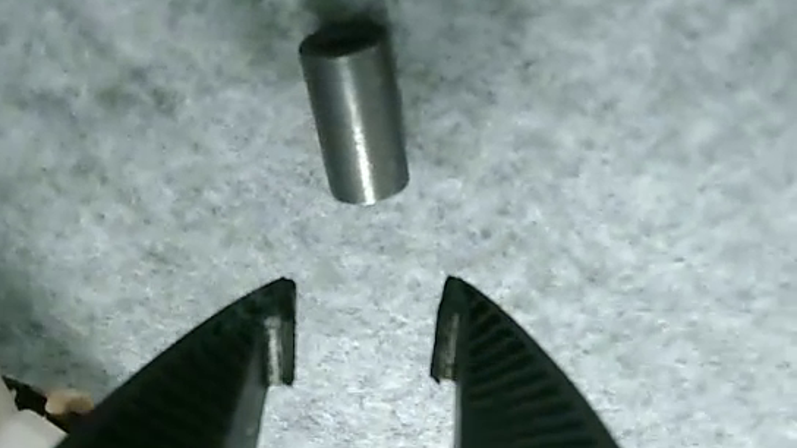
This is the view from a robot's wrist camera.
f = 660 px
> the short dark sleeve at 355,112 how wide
1.8cm
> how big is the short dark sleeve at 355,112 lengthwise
3.8cm
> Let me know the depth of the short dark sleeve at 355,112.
13.0cm
